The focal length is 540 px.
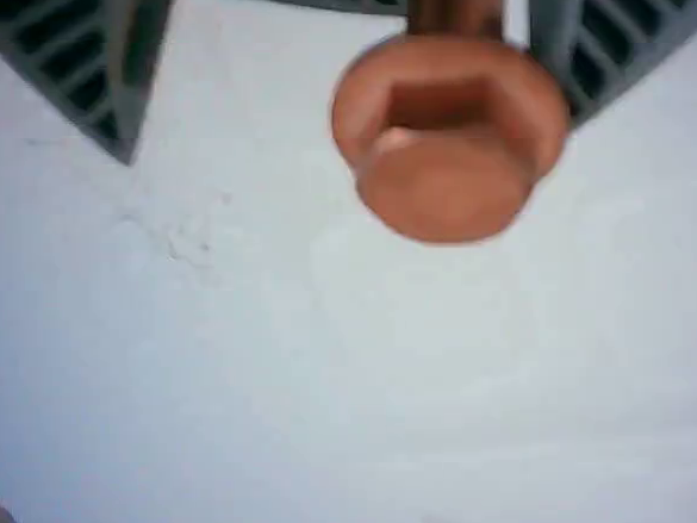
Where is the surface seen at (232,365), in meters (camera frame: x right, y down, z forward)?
(-0.052, 0.047, 0.245)

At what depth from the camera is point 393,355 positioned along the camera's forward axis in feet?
0.867

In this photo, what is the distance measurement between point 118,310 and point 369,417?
12.5 cm

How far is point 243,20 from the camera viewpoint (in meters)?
0.280

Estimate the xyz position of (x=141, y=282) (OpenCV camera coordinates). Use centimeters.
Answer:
(-9.9, 1.0, 25.7)

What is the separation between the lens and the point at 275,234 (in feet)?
0.940

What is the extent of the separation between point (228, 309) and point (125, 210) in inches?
3.03

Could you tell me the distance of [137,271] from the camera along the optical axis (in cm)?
26.0

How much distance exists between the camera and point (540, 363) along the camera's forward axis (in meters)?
0.277

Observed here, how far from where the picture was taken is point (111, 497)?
209mm

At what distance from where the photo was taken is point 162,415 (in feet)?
0.745

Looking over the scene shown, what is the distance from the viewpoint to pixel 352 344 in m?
0.263

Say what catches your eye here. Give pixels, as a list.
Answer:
- copper bolt [449, 134]

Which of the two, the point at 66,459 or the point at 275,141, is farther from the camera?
the point at 275,141

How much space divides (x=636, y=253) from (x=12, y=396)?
30.0cm

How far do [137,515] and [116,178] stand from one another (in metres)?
0.167
